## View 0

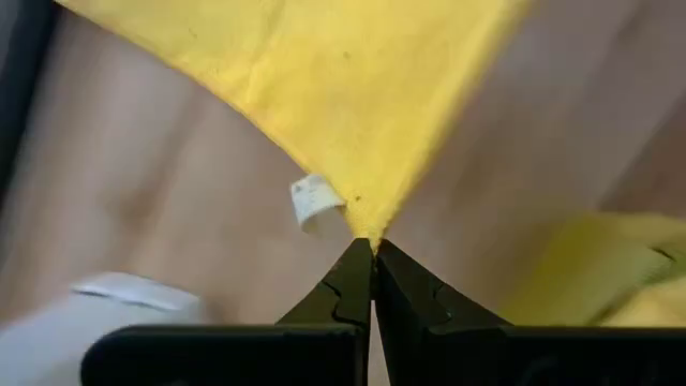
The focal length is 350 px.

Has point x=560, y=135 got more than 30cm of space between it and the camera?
No.

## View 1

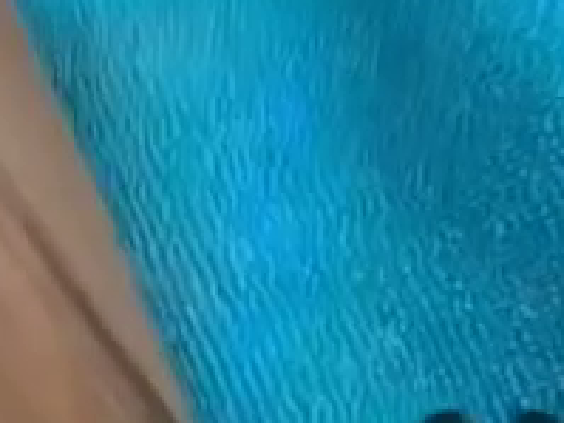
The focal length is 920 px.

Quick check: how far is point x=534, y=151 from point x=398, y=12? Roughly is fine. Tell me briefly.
It's about 3cm.

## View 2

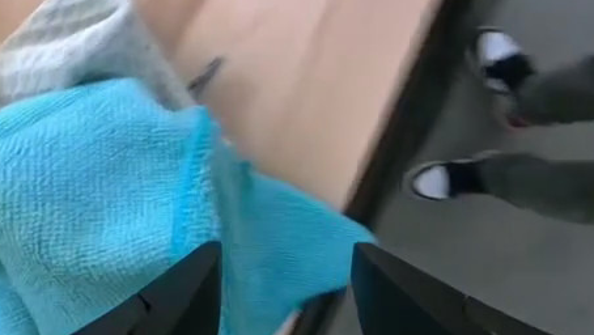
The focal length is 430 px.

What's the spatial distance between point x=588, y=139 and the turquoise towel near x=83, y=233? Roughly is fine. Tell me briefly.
It comes to 124cm.

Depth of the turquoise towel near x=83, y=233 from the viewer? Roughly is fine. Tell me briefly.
It's 12cm away.

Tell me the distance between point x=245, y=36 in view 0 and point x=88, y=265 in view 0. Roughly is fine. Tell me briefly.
My estimate is 19cm.

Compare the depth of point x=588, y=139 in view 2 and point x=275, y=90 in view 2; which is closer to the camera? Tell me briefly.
Point x=275, y=90 in view 2 is nearer.

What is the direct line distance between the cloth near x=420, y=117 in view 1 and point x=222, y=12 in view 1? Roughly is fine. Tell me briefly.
Roughly 4cm in a straight line.

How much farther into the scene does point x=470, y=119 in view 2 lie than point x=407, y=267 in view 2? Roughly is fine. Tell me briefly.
Roughly 94cm.

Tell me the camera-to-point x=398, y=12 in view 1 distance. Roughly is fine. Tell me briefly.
About 15cm.

